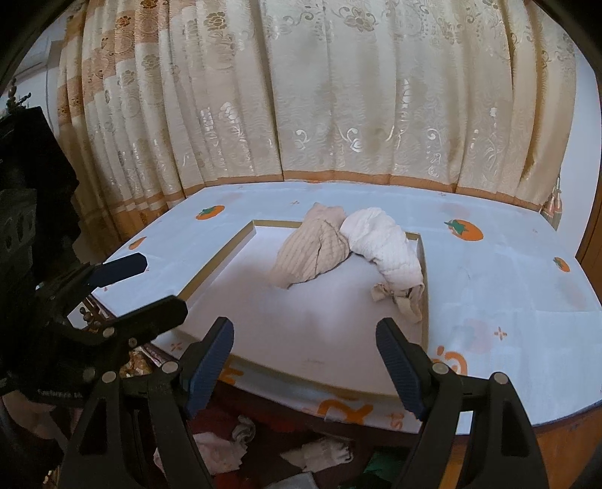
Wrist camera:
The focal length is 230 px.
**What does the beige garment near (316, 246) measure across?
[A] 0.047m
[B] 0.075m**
[B]

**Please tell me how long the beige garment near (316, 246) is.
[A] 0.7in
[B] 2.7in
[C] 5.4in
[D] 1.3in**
[C]

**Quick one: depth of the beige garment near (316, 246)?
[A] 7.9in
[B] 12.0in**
[B]

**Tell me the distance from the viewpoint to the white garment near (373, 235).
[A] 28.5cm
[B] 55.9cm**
[A]

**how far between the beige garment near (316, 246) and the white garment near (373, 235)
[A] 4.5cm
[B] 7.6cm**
[B]

